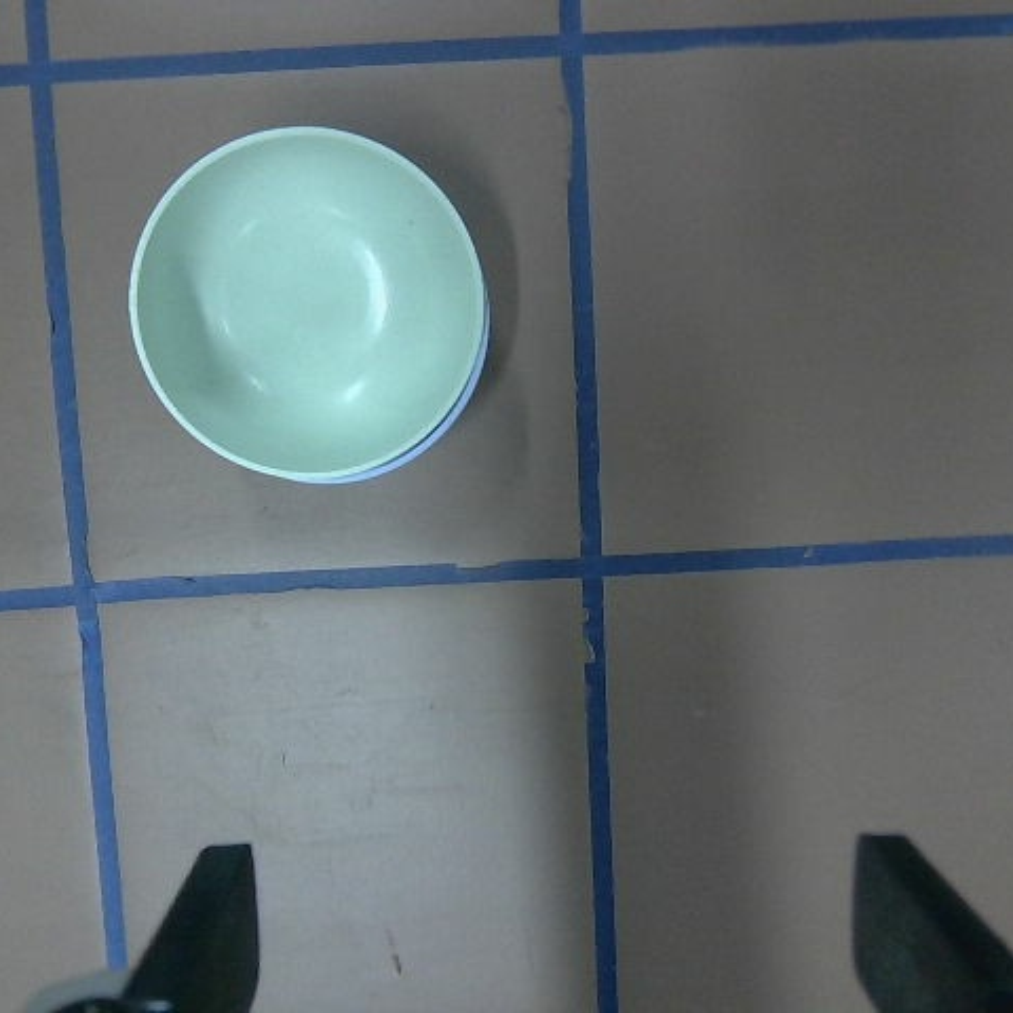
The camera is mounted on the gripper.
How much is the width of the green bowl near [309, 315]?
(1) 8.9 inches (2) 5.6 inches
2
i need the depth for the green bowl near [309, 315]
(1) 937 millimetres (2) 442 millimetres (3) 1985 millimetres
2
